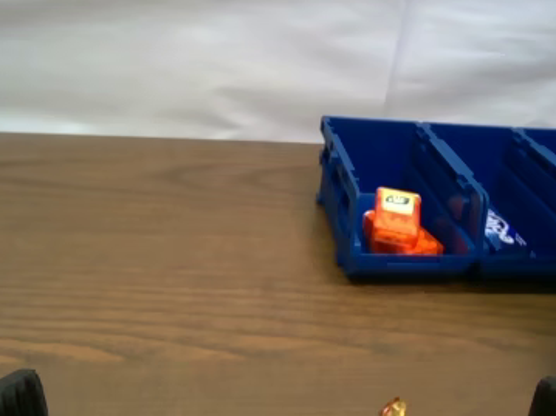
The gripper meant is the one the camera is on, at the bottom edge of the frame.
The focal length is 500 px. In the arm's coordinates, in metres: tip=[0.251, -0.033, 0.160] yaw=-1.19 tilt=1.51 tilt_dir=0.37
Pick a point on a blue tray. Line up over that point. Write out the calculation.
Blue tray: pixel (538, 173)
Going straight down, the gripper lands: below the image
Offset right in the image ≈ 0.222 m
Offset up in the image ≈ 0.359 m
Image right, in the arm's axes = (cos(yaw), sin(yaw)) = (cos(-1.19), sin(-1.19)) = (0.372, -0.928)
Image up, in the arm's axes = (-sin(yaw), cos(yaw)) = (0.928, 0.372)
Move = offset right · image right + offset up · image up = 0.222 · (0.372, -0.928) + 0.359 · (0.928, 0.372) = (0.416, -0.072) m
Target = tip + move = (0.251, -0.033) + (0.416, -0.072) = (0.667, -0.105) m
Distance to move = √(0.416² + (-0.072)²) = 0.422 m
Lined up to begin with (within 0.02 m)? 0.422 ≥ 0.02, so no
